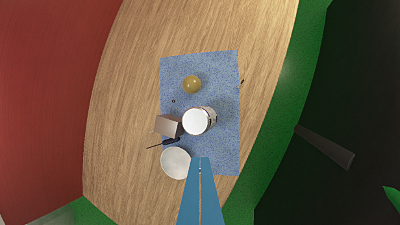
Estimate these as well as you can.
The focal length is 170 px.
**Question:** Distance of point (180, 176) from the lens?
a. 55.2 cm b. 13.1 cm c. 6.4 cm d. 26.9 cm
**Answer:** a.

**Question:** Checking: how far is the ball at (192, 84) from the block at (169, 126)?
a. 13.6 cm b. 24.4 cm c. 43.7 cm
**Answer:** a.

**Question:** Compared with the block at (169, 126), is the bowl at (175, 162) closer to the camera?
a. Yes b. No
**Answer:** b.

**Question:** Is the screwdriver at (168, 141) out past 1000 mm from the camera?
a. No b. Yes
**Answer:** a.

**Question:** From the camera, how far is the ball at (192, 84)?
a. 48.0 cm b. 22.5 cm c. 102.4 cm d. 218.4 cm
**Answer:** a.

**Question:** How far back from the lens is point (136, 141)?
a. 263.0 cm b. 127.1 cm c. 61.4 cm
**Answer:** c.

